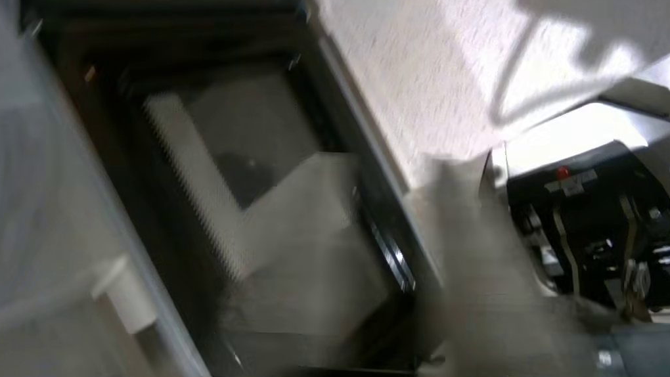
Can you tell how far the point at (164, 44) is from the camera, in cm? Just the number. 34.0
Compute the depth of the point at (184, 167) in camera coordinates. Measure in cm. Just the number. 33.1
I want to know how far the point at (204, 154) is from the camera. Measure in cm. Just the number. 34.6
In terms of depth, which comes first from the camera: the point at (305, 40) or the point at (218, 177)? point at (218, 177)
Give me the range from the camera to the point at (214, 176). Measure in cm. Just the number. 34.3
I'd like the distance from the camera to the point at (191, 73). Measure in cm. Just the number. 36.0
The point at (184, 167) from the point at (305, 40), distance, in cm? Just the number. 18.5
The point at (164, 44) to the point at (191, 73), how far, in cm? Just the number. 3.0
